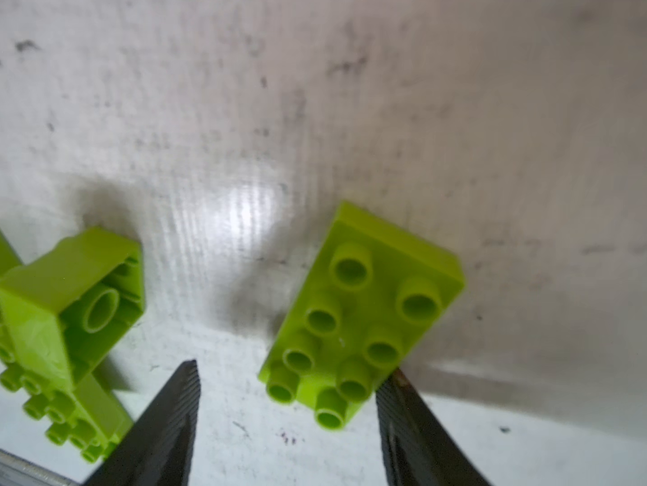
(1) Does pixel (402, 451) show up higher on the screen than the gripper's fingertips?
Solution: No.
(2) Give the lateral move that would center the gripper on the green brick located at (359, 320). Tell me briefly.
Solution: Approximately 0.7 inches to the right.
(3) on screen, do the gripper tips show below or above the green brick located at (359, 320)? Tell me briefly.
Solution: In the photo, the gripper tips are below the green brick located at (359, 320).
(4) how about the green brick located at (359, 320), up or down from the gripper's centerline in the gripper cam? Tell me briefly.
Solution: It's up.
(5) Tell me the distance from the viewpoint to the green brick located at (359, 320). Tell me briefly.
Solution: Approximately 3.1 inches.
